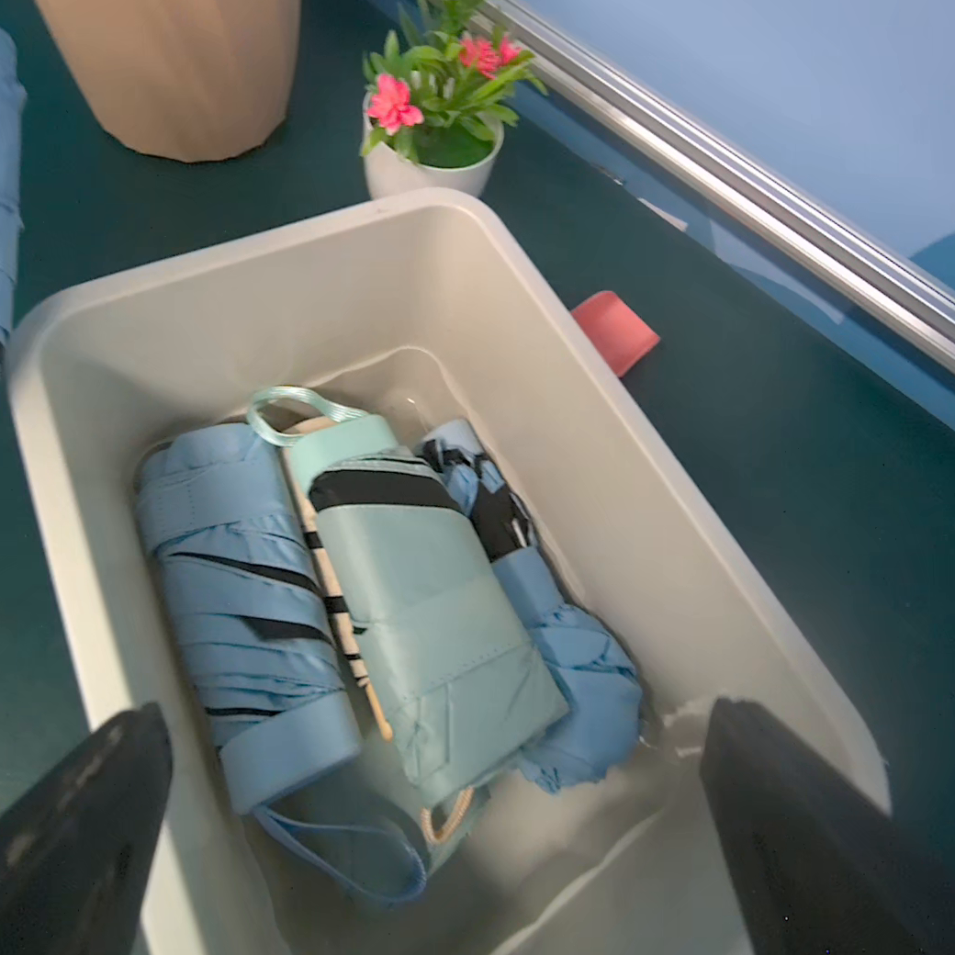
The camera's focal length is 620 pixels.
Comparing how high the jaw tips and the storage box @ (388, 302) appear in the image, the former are lower.
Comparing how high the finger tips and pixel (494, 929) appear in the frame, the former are higher.
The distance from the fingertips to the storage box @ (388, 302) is 27.1 cm.
